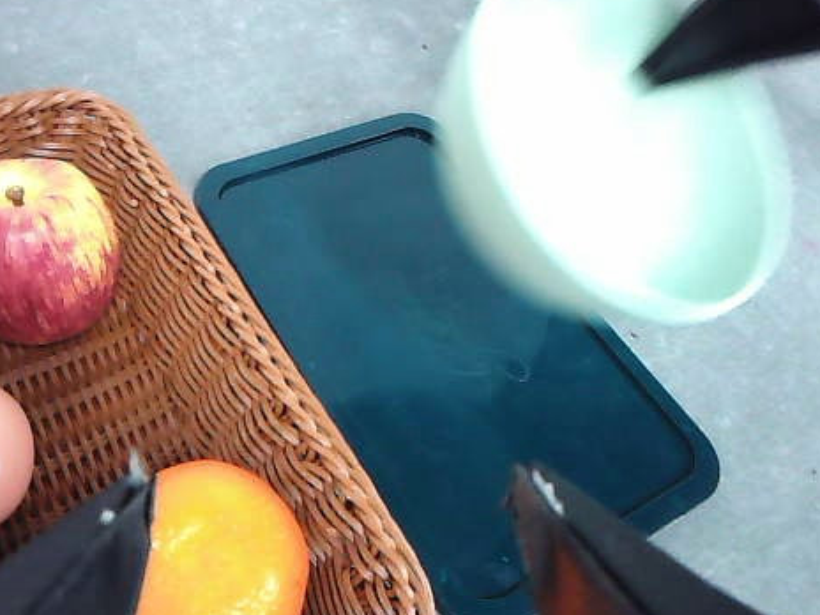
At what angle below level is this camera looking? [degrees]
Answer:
52°
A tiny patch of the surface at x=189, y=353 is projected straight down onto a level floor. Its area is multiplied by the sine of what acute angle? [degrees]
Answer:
24°
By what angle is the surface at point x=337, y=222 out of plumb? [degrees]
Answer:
89°
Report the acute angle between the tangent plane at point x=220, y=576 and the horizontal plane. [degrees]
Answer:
4°
